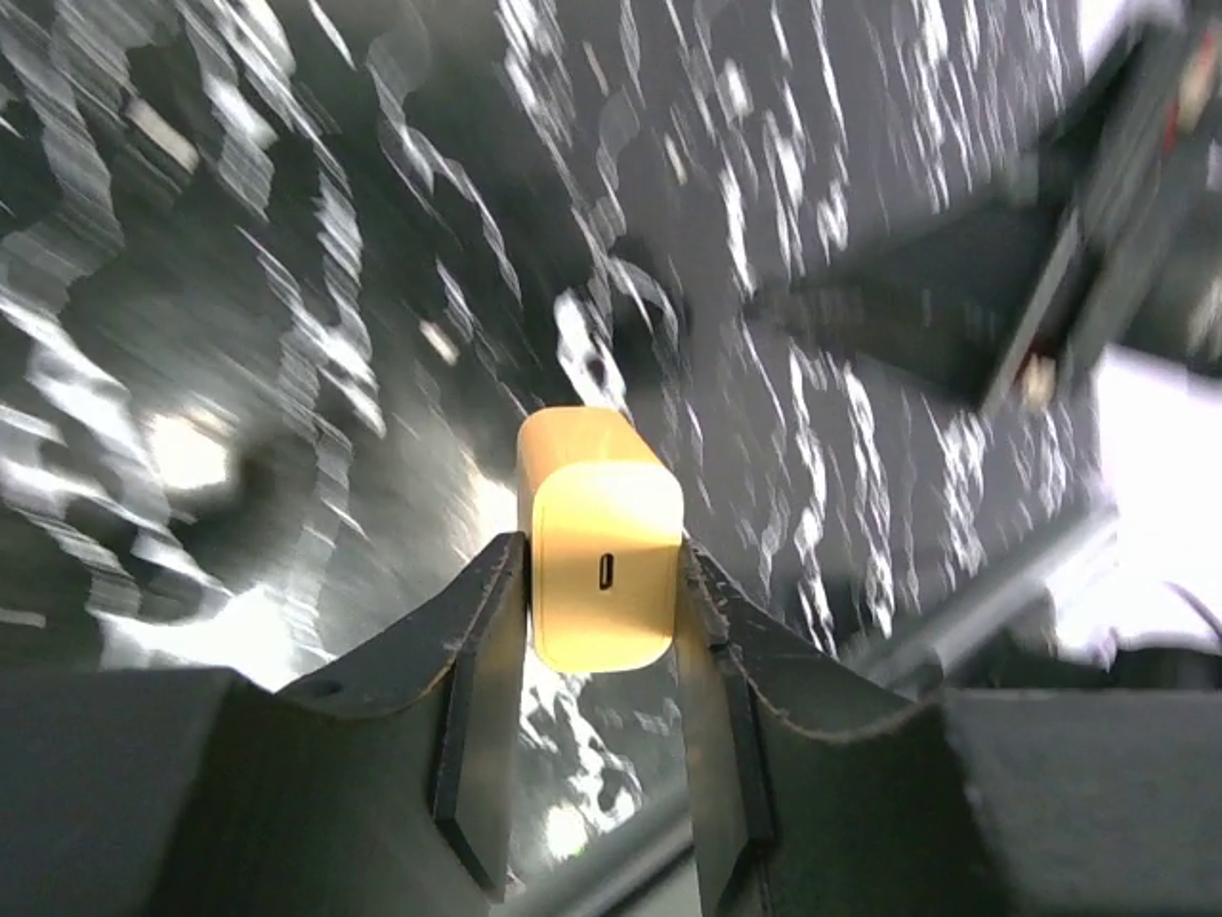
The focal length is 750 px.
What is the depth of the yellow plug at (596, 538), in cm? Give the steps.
Real span ≈ 2.8 cm
Endpoints: (532, 541), (683, 536)
Apparent span = √((683 − 532)² + (541 − 536)²) = 151 px
Distance from the camera = focal length × real span / apparent span = 750 × 2.8 / 151 = 13.9 cm
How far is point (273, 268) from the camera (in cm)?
20.7
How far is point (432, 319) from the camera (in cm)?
23.9
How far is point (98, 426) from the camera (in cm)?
18.1
